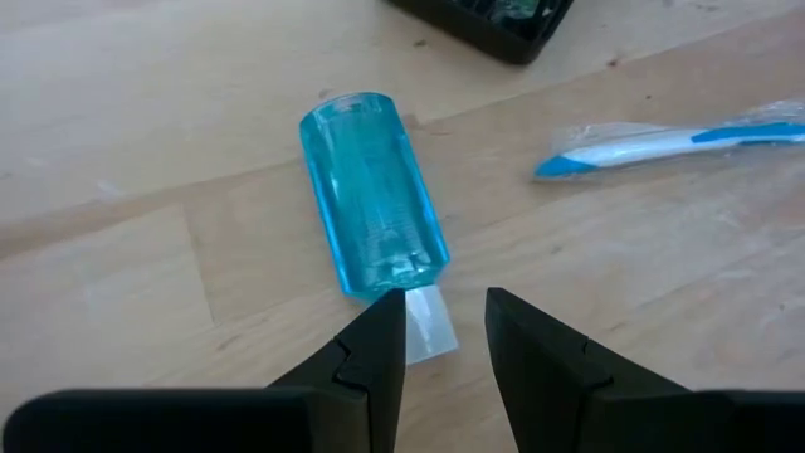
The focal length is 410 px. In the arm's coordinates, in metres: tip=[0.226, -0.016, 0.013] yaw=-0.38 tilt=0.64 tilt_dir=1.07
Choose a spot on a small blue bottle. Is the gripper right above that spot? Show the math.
Small blue bottle: at (375, 195)
Where the gripper would land: (434, 307)
Error right in the picture ≈ -0.019 m
Error up in the picture ≈ 0.035 m
Picture right, in the arm's axes = (cos(yaw), sin(yaw)) = (cos(-0.38), sin(-0.38)) = (0.929, -0.371)
Picture up, in the arm's axes = (-sin(yaw), cos(yaw)) = (0.371, 0.929)
Move = error right × picture right + error up × picture up = -0.019 × (0.929, -0.371) + 0.035 × (0.371, 0.929) = (-0.005, 0.040) m
Goal = tip + move = (0.226, -0.016) + (-0.005, 0.040) = (0.221, 0.024) m
Distance to move = √((-0.005)² + 0.040²) = 0.040 m
Lined up (within 0.02 m)? 0.040 ≥ 0.02, so no
